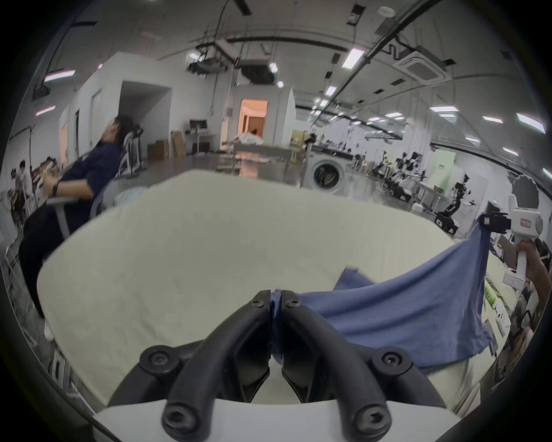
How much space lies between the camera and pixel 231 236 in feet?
1.553

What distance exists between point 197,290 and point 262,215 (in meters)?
0.375

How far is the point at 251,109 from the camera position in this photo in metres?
6.231

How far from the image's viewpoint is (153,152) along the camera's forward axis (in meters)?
4.001

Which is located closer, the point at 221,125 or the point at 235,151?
the point at 235,151

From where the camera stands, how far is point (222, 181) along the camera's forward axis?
902 mm

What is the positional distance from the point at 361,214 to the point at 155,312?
0.927 metres

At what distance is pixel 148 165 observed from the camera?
3.385 meters

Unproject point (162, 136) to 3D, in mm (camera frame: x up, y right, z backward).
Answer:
(2757, -3704, -3952)

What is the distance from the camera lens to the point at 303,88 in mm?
6354

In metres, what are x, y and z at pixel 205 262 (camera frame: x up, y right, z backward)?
(-0.099, -0.172, -0.365)

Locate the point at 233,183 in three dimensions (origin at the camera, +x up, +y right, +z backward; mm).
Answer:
(215, -248, -893)

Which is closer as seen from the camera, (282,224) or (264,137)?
(282,224)

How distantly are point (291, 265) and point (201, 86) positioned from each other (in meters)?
7.140

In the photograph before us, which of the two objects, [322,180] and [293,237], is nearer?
[293,237]

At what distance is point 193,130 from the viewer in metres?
4.681

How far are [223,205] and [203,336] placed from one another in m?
0.505

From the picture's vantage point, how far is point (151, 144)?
3.948 meters

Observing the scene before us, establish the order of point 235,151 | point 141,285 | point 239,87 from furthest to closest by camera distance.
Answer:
point 239,87
point 235,151
point 141,285

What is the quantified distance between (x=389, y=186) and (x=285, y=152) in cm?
467.5

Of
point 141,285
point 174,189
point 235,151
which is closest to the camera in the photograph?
point 141,285

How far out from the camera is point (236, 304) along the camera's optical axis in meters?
0.285

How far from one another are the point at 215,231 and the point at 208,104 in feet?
23.069
